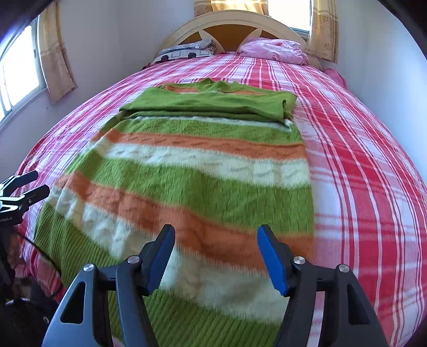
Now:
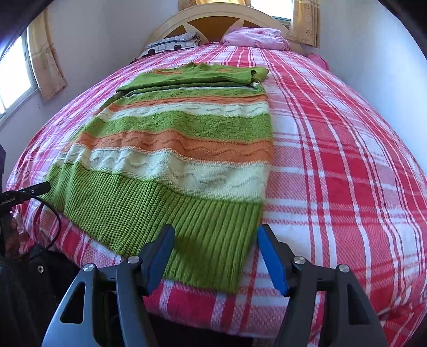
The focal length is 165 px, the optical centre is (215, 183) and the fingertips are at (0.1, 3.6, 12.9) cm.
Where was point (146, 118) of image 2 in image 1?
[149, 170]
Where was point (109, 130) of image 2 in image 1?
[105, 175]
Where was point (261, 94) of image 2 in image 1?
[298, 144]
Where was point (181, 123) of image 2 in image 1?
[197, 195]
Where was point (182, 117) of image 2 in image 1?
[197, 183]
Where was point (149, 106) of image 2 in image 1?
[154, 146]
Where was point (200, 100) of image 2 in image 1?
[221, 147]
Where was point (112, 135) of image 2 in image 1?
[108, 189]
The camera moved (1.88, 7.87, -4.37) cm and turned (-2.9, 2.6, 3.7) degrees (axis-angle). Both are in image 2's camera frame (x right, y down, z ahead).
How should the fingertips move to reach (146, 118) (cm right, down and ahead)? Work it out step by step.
Same point in image 1: (149, 170)
Lens distortion: too large to triangulate
Depth by eye: about 21.9 cm
Right of the camera: about -10.4 cm
Down from the camera: about -9.7 cm
Offset = (right, down, depth) - fingertips = (-10.4, -9.7, 21.9) - (0.1, 3.6, 12.9) = (-10.5, -13.3, 9.0) cm
If I closed now, would that point be between the fingertips? no
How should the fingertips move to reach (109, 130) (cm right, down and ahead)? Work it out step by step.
Same point in image 1: (105, 175)
Lens distortion: too large to triangulate
Depth by eye: about 21.8 cm
Right of the camera: about -17.3 cm
Down from the camera: about -8.7 cm
Offset = (right, down, depth) - fingertips = (-17.3, -8.7, 21.8) - (0.1, 3.6, 12.9) = (-17.4, -12.3, 8.9) cm
If I closed now, would that point be between the fingertips? no
